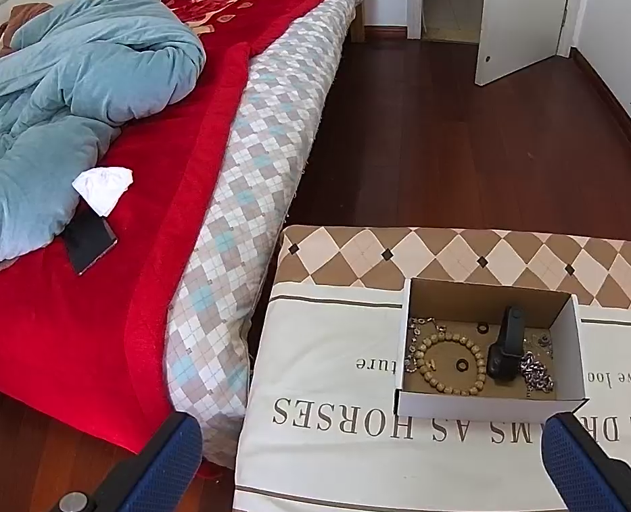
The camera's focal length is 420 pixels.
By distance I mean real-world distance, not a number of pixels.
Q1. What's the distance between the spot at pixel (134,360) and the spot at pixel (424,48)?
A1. 211 centimeters

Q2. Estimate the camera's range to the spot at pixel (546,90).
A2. 163 centimeters

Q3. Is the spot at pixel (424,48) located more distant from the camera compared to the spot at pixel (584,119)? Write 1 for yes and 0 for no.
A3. 1

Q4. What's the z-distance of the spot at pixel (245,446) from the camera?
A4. 39 centimeters

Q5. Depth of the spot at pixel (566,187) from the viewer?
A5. 120 centimeters

